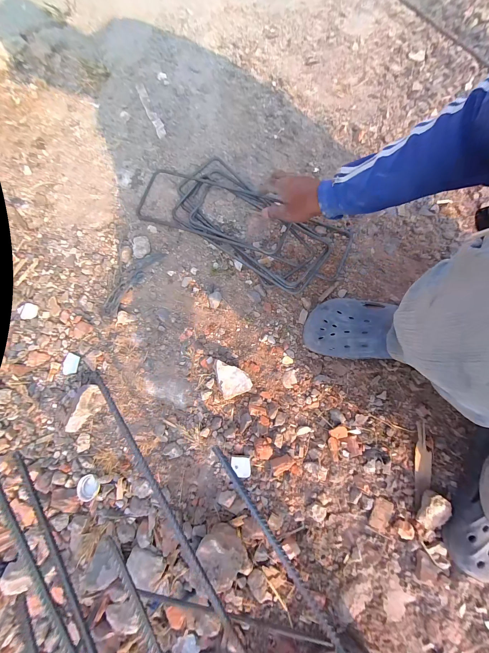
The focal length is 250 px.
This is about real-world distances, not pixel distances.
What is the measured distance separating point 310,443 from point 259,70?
0.95 m

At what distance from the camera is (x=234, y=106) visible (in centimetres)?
66.7

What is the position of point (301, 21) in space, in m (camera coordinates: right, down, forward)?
(0.165, -0.880, 0.727)

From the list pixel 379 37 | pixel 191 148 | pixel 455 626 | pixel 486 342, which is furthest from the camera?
pixel 379 37

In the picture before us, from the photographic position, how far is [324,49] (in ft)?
2.27

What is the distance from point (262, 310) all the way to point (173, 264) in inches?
9.03

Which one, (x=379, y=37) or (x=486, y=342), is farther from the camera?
(x=379, y=37)

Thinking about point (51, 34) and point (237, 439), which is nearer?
point (237, 439)

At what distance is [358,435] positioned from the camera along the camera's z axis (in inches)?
18.33

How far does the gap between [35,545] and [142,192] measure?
72.6cm

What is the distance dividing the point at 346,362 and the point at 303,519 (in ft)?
0.94

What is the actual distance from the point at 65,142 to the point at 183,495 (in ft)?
2.89

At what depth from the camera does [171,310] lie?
54.4 cm

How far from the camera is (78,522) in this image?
0.44m

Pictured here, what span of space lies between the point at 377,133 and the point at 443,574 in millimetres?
894

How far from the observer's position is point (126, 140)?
64.8 centimetres

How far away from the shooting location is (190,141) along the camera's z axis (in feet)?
2.10

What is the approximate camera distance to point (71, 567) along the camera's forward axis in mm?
429

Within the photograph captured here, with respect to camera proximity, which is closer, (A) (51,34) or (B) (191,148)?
(B) (191,148)

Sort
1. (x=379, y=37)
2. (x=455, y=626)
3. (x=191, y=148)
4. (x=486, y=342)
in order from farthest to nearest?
(x=379, y=37) > (x=191, y=148) > (x=455, y=626) > (x=486, y=342)

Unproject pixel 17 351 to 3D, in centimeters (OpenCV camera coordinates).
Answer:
(-45.9, 5.0, 51.0)

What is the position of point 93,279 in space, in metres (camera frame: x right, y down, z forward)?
(-0.335, -0.104, 0.558)

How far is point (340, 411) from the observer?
476mm
